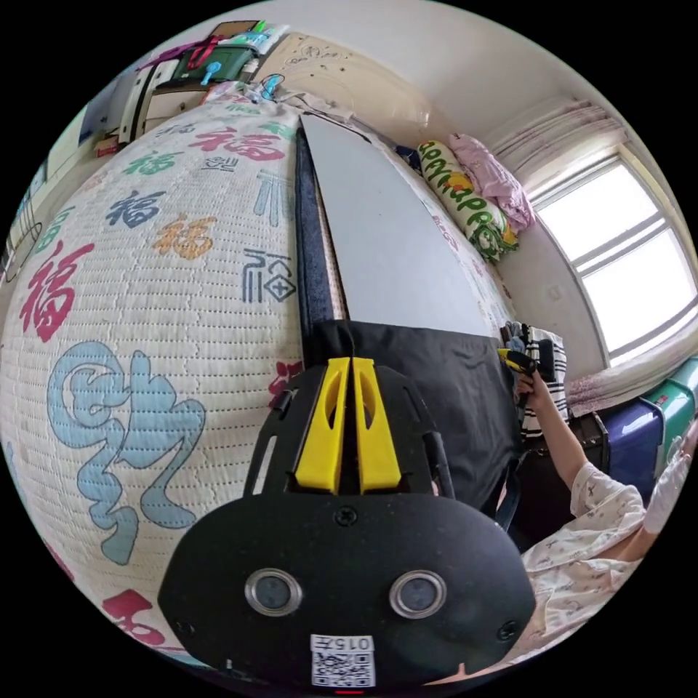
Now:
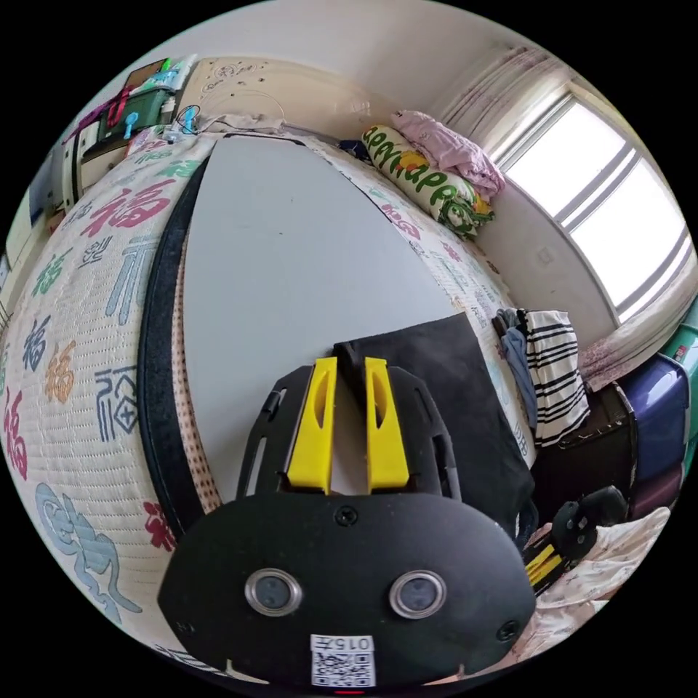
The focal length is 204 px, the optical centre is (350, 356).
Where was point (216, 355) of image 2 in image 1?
[358, 273]
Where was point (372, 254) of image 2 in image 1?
[432, 251]
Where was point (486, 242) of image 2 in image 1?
[505, 268]
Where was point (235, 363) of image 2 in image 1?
[370, 283]
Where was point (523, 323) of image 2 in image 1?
[525, 335]
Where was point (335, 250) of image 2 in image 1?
[412, 240]
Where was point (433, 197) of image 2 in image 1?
[471, 219]
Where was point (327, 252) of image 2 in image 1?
[408, 239]
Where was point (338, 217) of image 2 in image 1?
[410, 216]
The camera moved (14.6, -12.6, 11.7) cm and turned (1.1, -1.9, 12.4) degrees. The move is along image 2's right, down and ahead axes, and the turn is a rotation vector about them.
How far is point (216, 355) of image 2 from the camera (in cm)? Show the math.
Match in image 1: (358, 273)
Lens distortion: too large to triangulate
Depth by eye ≈ 20.1 cm
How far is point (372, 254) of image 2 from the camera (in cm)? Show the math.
Match in image 1: (432, 251)
Lens distortion: too large to triangulate
Depth by eye ≈ 43.5 cm
